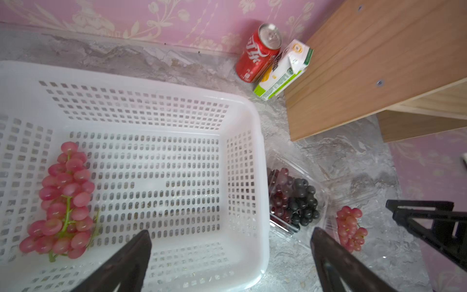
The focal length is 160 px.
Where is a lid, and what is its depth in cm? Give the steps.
Pixel: (268, 31)
Endpoints: (264, 23), (276, 49)
Size in pixels = sqrt((276 - 264)**2 + (49 - 23)**2) = 29 px
True size ~ 5.2 cm
Distance from the camera = focal length * true size / size in pixels = 160 * 5.2 / 29 = 28.7 cm
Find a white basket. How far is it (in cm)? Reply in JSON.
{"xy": [171, 141], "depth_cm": 32.1}
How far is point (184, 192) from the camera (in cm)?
31.5
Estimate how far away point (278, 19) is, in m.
0.363
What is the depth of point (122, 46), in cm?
33.4
